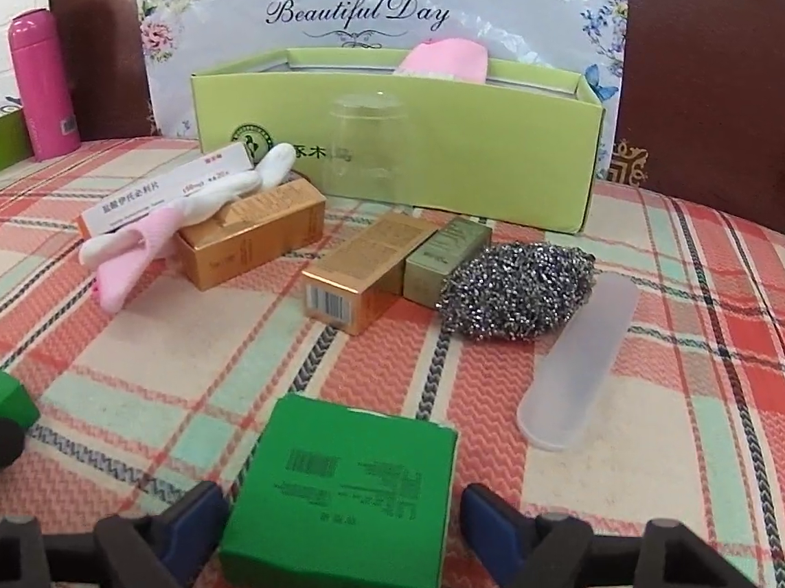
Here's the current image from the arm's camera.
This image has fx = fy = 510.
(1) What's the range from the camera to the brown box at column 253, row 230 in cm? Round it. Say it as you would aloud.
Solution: Twenty-six centimetres
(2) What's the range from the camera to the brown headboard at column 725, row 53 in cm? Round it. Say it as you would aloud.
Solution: Twenty-eight centimetres
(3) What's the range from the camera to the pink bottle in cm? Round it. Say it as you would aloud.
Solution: Forty-three centimetres
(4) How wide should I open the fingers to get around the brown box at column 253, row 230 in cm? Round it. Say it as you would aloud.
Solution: Four centimetres
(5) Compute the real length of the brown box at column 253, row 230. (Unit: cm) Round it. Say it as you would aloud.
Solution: Nine centimetres
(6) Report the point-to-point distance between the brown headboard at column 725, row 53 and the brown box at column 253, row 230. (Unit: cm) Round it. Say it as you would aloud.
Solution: Forty-three centimetres
